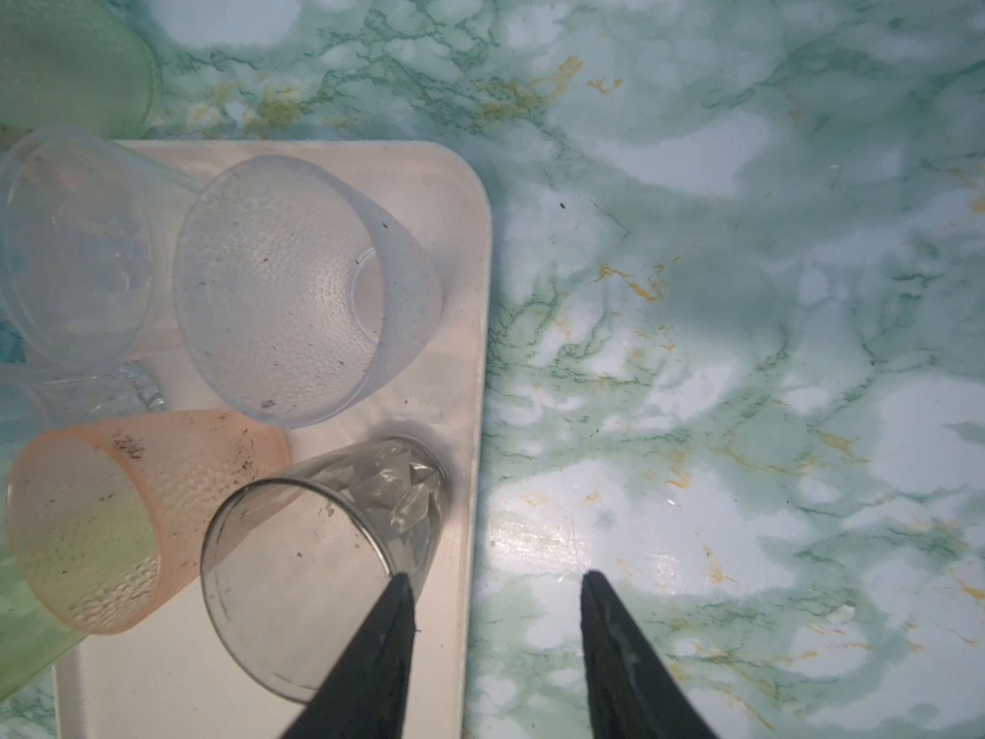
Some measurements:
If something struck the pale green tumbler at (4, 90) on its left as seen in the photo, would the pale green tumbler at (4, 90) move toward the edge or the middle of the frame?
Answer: the middle
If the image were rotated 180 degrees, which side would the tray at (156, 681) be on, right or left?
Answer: right
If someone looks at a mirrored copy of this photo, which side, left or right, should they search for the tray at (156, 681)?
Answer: right
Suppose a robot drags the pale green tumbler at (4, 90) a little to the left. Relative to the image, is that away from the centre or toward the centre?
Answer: away from the centre
